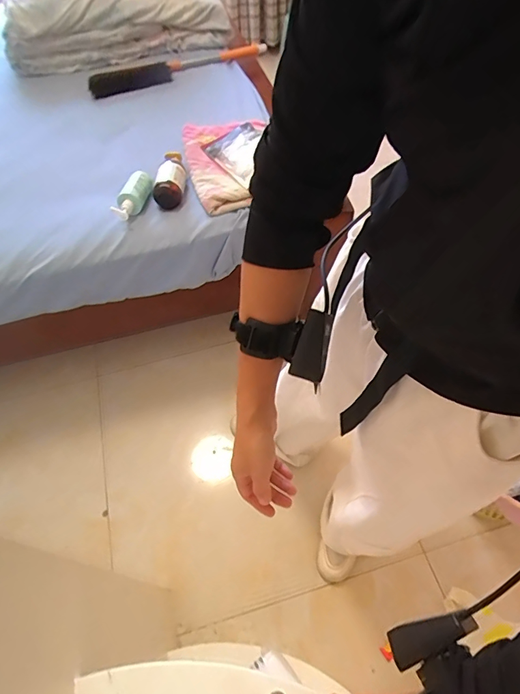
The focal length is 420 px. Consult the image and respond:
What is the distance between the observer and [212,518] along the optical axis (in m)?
1.176

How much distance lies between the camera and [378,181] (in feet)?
1.333

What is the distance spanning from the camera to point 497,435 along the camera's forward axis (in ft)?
1.209

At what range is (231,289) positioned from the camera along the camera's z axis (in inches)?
45.60

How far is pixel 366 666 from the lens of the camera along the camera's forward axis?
0.947 meters

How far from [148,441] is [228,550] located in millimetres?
435

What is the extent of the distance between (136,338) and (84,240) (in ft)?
1.516

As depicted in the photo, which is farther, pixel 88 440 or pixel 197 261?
pixel 88 440

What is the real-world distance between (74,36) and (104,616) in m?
1.710

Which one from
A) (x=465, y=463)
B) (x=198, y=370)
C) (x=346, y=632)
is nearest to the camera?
(x=465, y=463)

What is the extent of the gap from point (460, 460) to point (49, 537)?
1.079m

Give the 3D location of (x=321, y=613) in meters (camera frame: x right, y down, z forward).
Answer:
(0.150, 0.656, 1.022)

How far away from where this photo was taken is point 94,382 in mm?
1422

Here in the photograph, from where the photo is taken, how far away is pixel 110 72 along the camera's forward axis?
1.396 m

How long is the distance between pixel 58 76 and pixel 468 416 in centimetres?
173.3

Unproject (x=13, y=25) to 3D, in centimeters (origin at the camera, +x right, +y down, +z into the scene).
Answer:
(-77.4, -101.0, 130.6)

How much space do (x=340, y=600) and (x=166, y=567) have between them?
449 mm

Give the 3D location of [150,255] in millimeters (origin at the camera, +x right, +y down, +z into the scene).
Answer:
(-259, -215, 982)

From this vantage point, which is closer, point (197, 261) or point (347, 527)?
point (347, 527)

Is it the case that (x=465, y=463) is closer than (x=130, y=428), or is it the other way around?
(x=465, y=463)

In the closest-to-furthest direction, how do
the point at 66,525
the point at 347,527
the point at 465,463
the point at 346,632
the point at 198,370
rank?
the point at 465,463, the point at 347,527, the point at 346,632, the point at 66,525, the point at 198,370

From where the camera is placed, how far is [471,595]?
101.8 cm

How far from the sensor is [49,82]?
4.755 feet
